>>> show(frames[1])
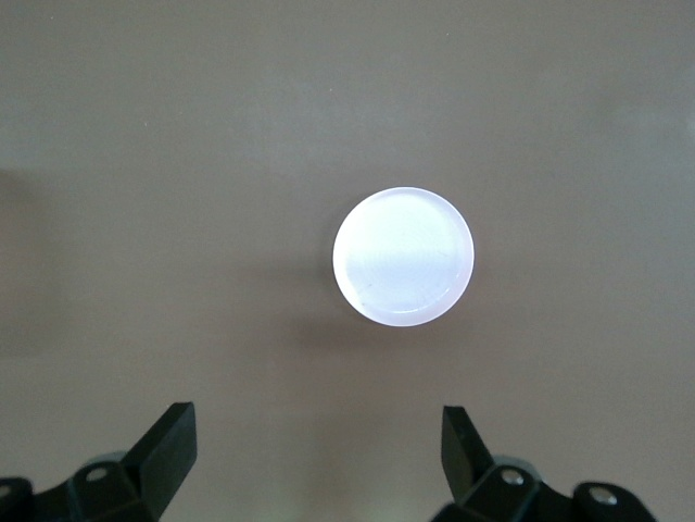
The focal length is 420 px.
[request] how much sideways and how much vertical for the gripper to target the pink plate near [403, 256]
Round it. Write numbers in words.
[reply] Right: nine centimetres / up: two centimetres.
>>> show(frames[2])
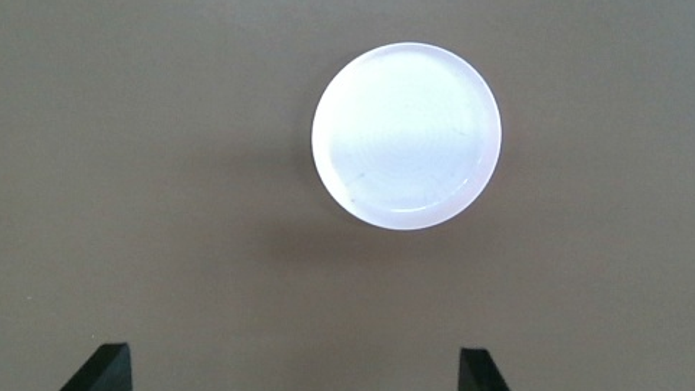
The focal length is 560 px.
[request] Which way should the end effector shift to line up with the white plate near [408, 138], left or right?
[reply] Right.
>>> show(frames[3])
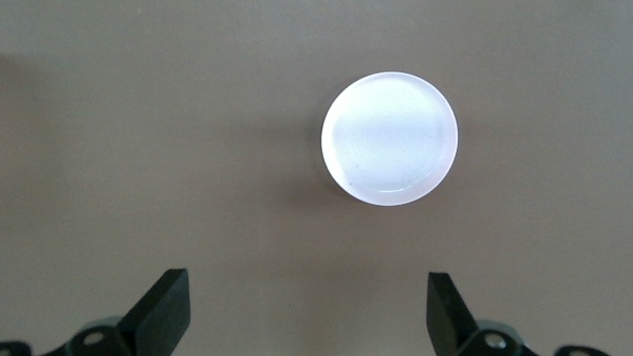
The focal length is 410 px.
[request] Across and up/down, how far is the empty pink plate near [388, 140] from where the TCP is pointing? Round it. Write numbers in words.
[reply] Right: eight centimetres / up: zero centimetres.
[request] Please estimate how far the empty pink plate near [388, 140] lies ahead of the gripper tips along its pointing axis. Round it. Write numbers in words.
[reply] Forty centimetres.
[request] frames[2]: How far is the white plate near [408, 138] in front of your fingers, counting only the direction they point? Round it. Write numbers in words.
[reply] Forty centimetres.
